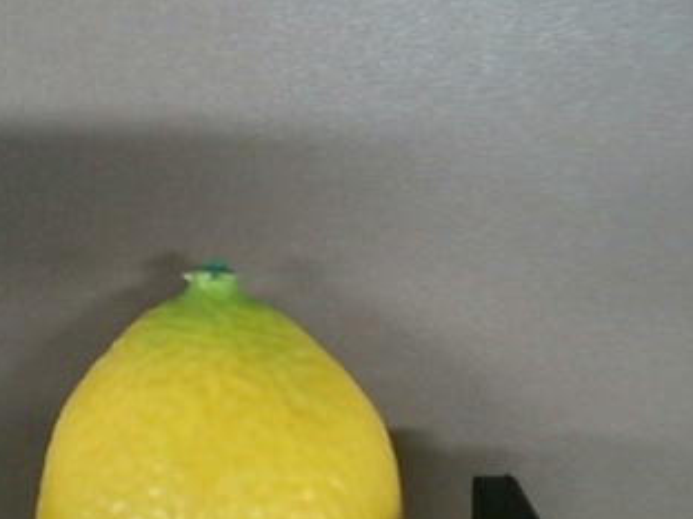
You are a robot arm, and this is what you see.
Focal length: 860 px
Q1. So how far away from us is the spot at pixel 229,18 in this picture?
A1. 156 mm

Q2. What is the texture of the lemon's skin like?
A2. Bumpy and dimpled

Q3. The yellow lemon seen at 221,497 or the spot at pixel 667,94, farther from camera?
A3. the spot at pixel 667,94

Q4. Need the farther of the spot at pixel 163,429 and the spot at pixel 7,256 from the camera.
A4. the spot at pixel 7,256

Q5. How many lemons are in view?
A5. Just one

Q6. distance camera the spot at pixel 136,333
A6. 139 mm

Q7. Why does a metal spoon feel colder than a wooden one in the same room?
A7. Metal conducts heat away from your hand faster than wood does.

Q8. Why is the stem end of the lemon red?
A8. It isn't red; the stem end of the lemon is green.

